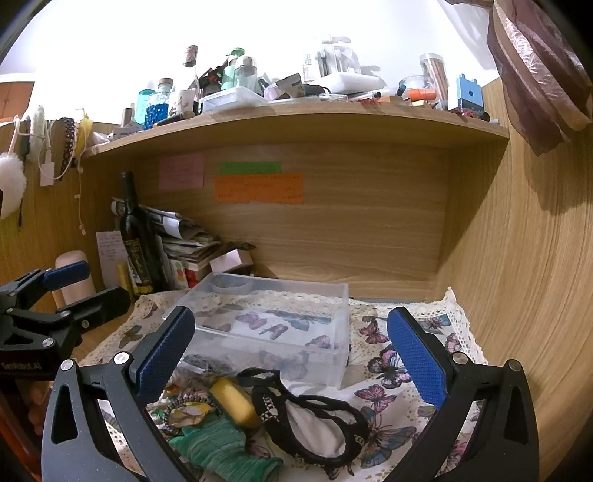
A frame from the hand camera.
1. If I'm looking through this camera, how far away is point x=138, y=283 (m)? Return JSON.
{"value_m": 0.389}
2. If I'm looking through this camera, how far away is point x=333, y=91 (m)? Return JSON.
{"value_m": 0.246}
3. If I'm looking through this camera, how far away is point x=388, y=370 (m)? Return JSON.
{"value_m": 0.275}
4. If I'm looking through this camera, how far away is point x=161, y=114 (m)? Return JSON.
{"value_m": 0.298}
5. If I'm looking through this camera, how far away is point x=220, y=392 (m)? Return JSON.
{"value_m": 0.211}
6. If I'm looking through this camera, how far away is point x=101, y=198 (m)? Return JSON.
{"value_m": 0.398}
